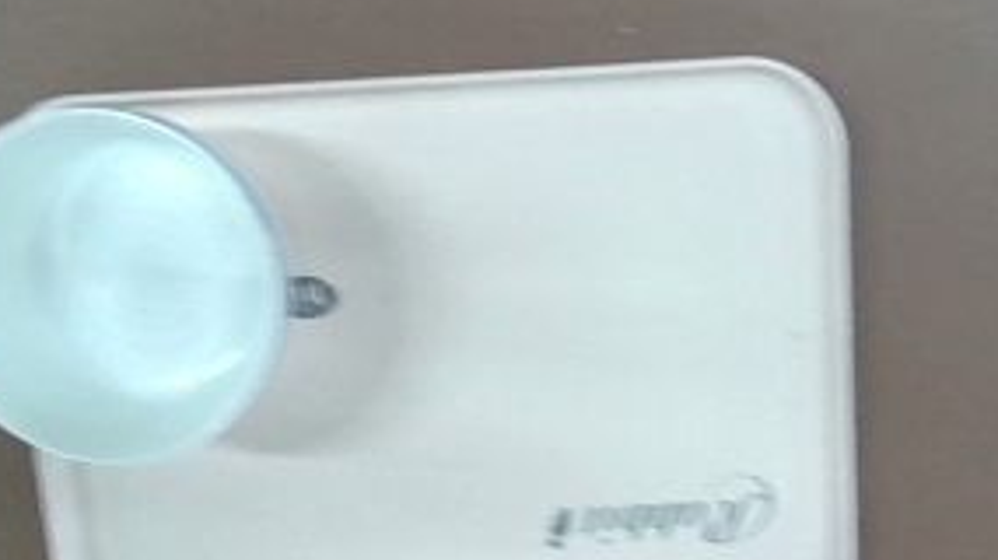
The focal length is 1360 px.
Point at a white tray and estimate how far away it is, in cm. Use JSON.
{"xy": [565, 432], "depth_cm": 51.9}
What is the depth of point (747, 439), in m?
0.519
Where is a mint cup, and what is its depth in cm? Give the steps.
Location: (99, 257)
Edge pixels: (103, 110), (103, 460)
Apparent size = 460 - 110 = 350 px
Actual size ≈ 12.1 cm
Distance from the camera = focal length * actual size / apparent size = 1360 * 12.1 / 350 = 47.0 cm
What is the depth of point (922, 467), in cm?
52.4
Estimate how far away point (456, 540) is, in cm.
52.8
